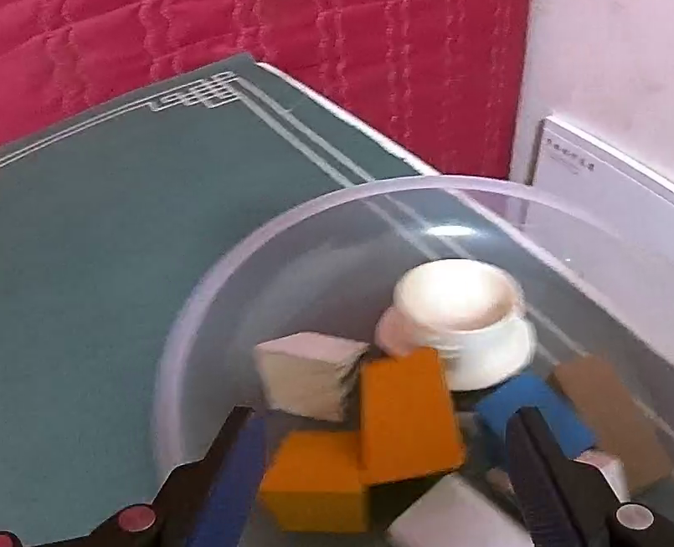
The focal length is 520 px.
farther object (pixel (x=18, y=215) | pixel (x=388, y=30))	pixel (x=388, y=30)
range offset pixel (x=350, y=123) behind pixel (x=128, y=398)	16.3 centimetres
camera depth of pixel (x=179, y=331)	18.8 centimetres
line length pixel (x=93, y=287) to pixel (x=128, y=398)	8.1 centimetres
